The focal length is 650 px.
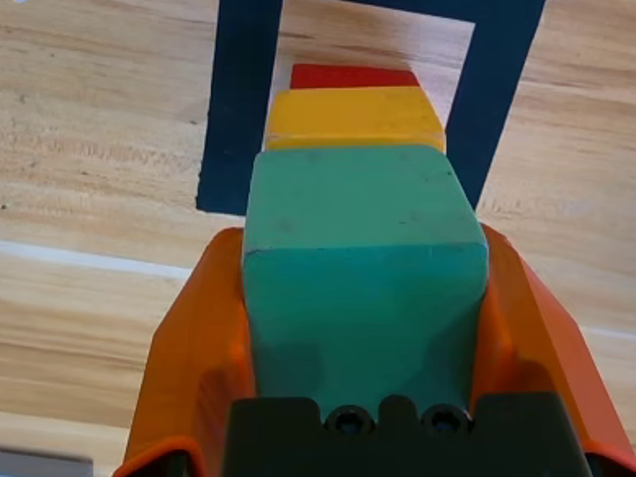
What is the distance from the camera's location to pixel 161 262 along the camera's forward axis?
0.250 meters

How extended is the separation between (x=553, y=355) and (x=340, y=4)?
14.3cm

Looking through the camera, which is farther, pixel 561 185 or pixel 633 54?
pixel 561 185

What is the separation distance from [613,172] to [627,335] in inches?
3.06

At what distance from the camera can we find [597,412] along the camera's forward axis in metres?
0.088

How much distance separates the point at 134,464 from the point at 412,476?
0.037m

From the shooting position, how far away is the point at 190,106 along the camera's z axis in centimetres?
21.9

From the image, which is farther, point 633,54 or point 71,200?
point 71,200

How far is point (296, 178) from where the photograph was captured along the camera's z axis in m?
0.120

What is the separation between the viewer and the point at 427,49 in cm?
20.9

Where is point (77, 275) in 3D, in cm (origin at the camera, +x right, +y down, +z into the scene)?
(-9.5, 1.4, 25.3)

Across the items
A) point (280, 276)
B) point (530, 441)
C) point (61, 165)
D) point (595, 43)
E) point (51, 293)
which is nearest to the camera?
point (530, 441)

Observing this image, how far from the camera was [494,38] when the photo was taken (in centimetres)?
20.7

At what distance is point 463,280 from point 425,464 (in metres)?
0.042

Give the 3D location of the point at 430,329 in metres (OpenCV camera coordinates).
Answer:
(0.019, 0.016, 0.111)

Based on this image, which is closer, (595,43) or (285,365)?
(285,365)

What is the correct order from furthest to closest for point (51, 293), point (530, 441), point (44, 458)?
1. point (44, 458)
2. point (51, 293)
3. point (530, 441)

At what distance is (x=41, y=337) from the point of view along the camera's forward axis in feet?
0.881

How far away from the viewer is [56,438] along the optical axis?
0.298 meters

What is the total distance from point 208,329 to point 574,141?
170 mm

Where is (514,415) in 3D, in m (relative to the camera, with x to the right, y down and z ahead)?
(0.023, 0.021, 0.076)

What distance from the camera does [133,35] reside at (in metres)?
0.206

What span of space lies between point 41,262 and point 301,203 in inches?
6.81
